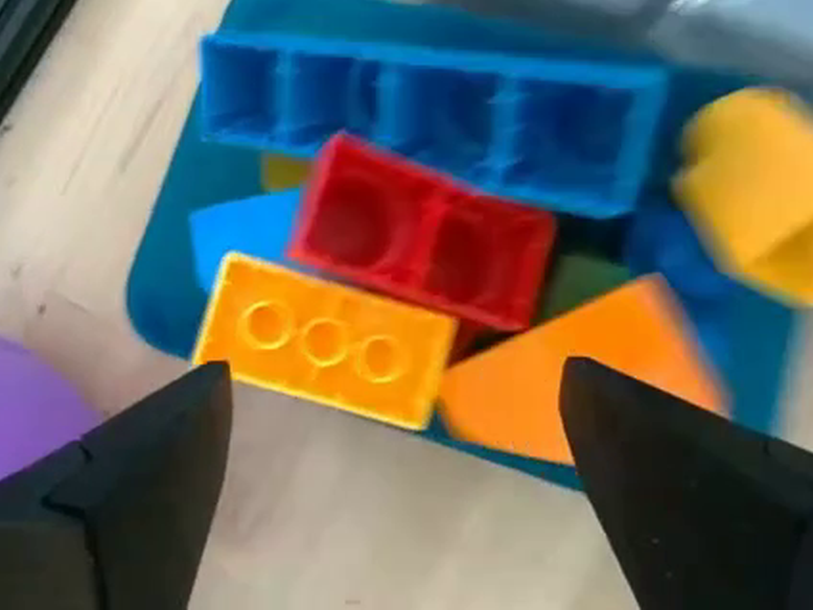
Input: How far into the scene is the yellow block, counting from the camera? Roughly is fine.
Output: Depth: 143mm.
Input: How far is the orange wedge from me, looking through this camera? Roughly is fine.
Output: About 157mm from the camera.
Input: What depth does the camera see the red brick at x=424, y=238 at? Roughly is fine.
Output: That's 162mm.
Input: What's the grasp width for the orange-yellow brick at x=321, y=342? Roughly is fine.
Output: Roughly 32mm.
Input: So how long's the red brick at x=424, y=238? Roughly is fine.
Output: Best guess, 68mm.
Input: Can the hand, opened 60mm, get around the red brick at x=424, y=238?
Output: Yes
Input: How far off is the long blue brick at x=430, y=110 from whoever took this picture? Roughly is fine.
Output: Approximately 173mm.
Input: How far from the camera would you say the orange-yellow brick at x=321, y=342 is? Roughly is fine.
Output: About 165mm from the camera.
